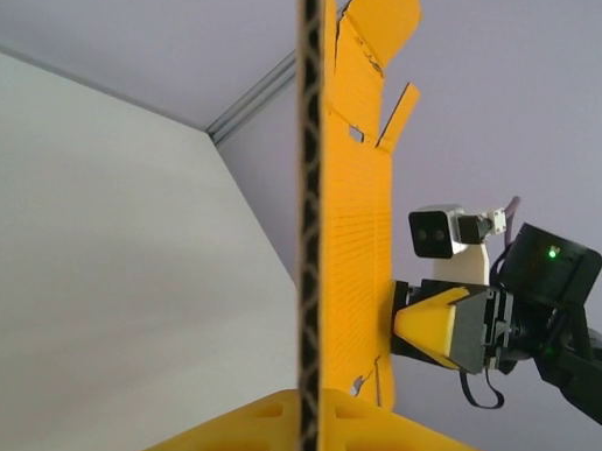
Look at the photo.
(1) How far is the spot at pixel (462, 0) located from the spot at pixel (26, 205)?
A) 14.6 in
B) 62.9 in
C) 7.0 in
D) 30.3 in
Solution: D)
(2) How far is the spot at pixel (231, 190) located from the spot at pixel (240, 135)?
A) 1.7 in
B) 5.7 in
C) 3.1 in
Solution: B)
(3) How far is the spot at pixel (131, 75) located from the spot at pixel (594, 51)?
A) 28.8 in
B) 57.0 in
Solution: A)
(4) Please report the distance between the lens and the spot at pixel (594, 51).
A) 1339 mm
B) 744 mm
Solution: B)
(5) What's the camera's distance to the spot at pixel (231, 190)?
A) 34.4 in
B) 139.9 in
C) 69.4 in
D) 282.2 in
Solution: A)
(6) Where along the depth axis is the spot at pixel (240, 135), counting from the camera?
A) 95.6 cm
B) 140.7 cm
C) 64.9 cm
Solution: A)
